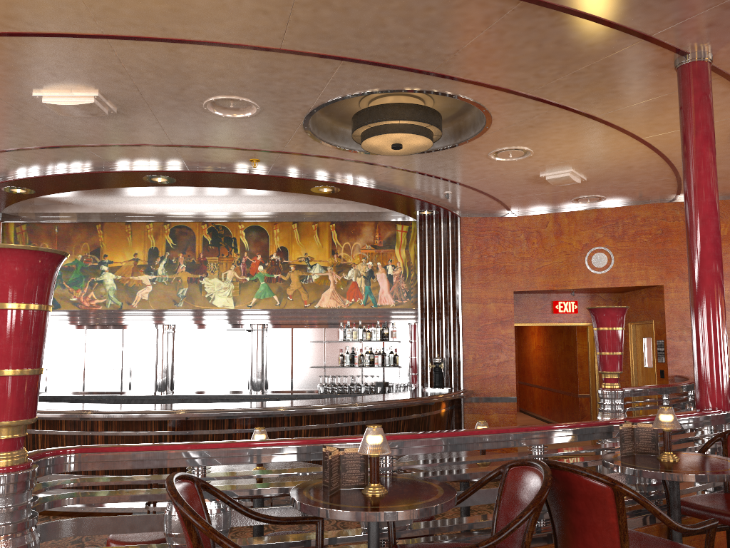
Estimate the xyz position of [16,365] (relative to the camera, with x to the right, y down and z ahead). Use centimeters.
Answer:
(-120, 29, 218)

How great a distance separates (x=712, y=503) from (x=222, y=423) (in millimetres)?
4588

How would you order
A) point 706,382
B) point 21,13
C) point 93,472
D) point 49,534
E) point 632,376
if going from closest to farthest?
point 49,534, point 21,13, point 706,382, point 93,472, point 632,376

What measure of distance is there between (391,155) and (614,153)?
2.36m

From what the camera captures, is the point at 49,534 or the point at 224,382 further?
the point at 224,382

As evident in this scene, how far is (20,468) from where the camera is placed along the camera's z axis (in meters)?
2.19

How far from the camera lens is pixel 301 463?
3866mm

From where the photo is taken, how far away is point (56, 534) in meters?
2.50

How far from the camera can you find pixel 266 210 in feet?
31.4

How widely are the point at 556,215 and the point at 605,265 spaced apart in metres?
1.00

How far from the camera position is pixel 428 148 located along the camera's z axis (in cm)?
568

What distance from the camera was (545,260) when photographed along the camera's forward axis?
909 cm

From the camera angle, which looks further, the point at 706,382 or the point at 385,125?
the point at 385,125

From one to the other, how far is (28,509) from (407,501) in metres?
1.34

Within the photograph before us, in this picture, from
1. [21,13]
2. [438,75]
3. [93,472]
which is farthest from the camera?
[93,472]

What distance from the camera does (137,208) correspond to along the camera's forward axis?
9.54 meters

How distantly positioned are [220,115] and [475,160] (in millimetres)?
2745

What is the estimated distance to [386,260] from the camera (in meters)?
9.57

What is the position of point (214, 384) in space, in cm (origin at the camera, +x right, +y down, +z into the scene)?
(-227, 153, 956)

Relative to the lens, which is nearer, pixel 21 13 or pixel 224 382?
pixel 21 13

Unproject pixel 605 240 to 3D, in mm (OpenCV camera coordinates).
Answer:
(3326, -580, 8738)

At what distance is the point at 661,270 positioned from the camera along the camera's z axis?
839 centimetres

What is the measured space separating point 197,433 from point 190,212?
4153 millimetres
